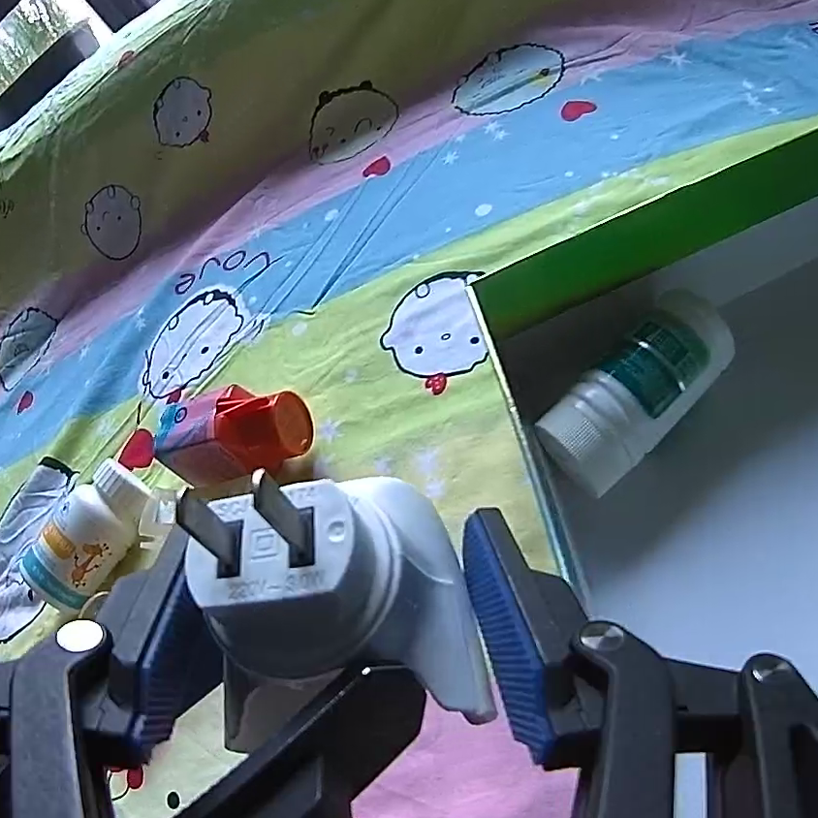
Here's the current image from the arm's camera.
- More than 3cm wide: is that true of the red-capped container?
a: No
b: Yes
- b
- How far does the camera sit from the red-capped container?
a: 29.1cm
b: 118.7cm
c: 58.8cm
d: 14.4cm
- a
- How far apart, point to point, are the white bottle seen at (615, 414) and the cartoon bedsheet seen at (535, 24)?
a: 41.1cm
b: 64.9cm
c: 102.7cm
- a
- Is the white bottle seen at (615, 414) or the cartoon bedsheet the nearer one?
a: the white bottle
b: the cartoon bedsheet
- a
